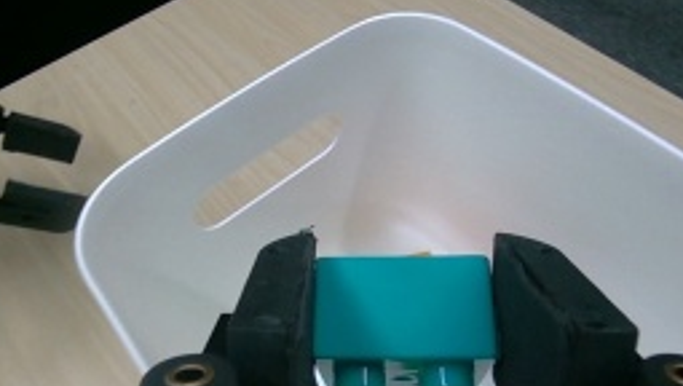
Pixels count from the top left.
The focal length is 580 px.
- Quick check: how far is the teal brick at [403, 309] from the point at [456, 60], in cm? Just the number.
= 18.9
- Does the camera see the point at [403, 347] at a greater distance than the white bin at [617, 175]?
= no
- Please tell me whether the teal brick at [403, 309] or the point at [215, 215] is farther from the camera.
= point at [215, 215]
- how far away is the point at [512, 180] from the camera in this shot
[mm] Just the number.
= 278
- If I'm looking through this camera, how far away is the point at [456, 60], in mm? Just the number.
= 263
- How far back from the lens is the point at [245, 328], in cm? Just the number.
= 7.2
